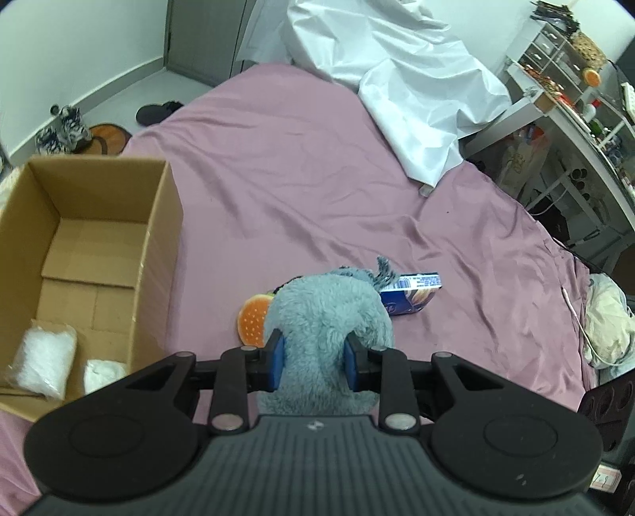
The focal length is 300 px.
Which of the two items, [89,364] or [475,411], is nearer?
[475,411]

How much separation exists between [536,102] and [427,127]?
251 millimetres

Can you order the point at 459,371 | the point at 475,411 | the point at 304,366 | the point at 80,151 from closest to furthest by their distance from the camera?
the point at 475,411 < the point at 459,371 < the point at 304,366 < the point at 80,151

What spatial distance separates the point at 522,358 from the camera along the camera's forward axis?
31.6 centimetres

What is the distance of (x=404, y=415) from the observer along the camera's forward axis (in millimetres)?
60

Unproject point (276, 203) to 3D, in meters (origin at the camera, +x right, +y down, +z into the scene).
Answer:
(-0.041, -0.067, 0.319)

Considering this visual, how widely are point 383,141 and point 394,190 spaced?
0.114 metres

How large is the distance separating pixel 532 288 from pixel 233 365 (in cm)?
51.6

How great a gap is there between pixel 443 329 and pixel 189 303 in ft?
0.877

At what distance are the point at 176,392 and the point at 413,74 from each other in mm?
693

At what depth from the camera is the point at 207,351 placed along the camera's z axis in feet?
0.786

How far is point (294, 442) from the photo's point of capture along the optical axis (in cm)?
5.3

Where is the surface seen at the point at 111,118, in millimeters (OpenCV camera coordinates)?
(-854, -617, 915)

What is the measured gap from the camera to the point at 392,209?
14.94 inches

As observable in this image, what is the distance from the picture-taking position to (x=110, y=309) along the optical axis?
223 mm

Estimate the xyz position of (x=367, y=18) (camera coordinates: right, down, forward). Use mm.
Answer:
(128, -594, 523)

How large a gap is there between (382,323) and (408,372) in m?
0.060

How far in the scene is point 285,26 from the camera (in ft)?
1.515

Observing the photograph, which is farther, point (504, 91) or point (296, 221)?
point (504, 91)

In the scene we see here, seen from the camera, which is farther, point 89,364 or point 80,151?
point 80,151

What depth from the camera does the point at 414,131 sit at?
495mm

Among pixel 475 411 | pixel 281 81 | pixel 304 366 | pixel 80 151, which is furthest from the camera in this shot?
pixel 80 151

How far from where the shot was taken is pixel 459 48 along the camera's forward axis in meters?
0.611
